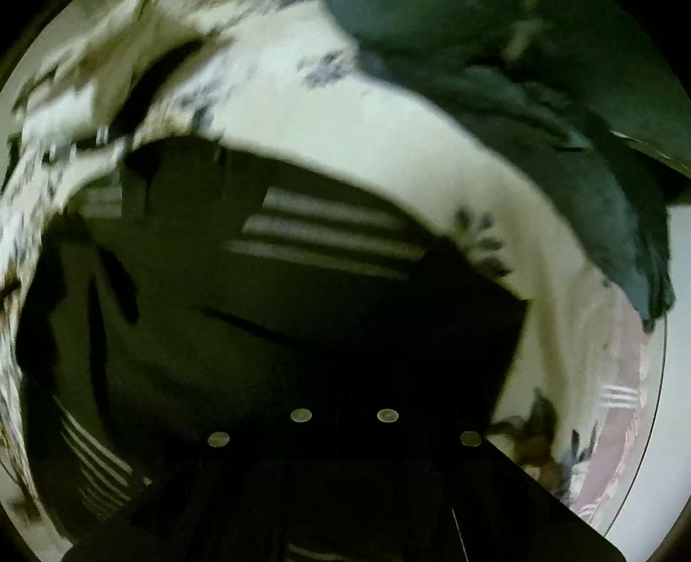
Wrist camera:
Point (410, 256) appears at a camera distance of seven inches.
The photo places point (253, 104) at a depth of nine inches.
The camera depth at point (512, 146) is seven inches.
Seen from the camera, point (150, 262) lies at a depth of seven inches.
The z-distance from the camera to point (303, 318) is seven inches.
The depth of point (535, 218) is seven inches.
